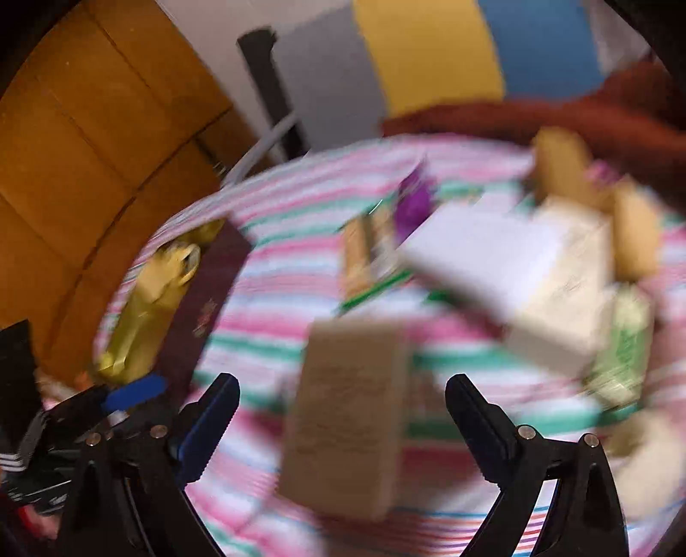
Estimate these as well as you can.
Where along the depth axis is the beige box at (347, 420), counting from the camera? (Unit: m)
0.114 m
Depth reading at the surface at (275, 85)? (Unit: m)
0.805 m
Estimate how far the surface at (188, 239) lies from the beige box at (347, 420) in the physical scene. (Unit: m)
0.406 m
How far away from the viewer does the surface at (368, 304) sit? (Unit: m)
0.204 m
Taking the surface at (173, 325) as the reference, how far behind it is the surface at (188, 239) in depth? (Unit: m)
0.150 m
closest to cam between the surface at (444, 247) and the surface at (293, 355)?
The surface at (444, 247)
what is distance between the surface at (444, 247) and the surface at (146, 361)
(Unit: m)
0.440 m
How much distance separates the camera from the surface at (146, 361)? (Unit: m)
0.332 m
